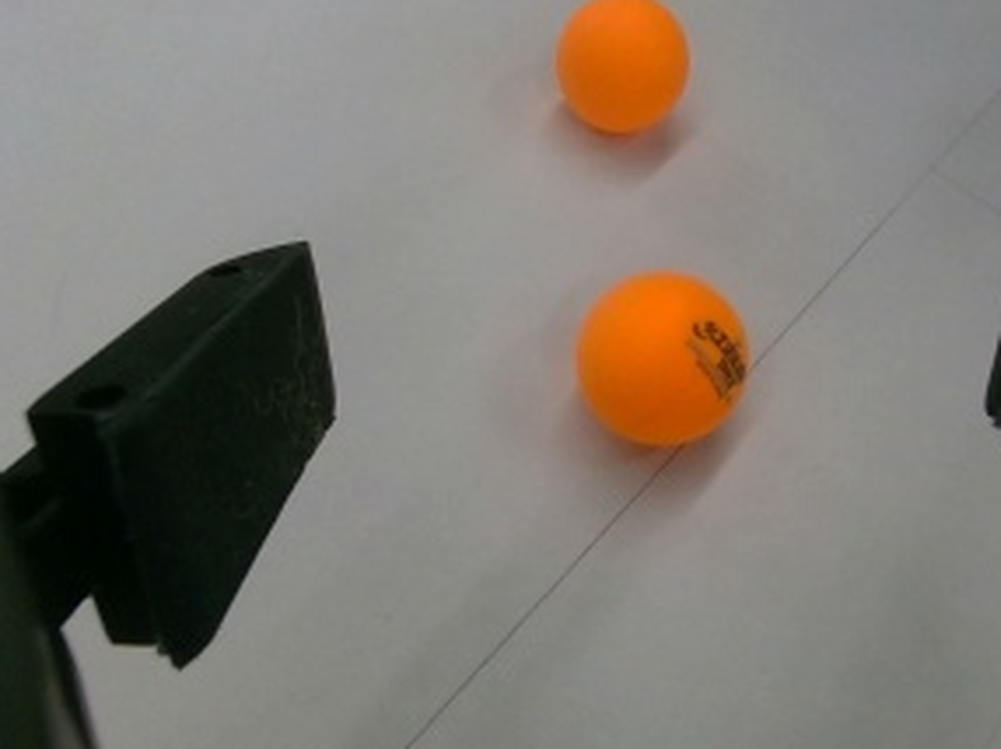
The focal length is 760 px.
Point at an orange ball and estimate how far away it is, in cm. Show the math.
Pixel: (659, 351)
Edge pixels: (579, 358), (747, 358)
Size in pixels = 747 - 579 = 168 px
Real size ≈ 3.7 cm
Depth = focal length × real size / size in pixels = 760 × 3.7 / 168 = 16.7 cm
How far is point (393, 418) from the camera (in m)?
0.18
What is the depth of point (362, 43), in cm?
24.9
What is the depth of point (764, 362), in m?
0.21
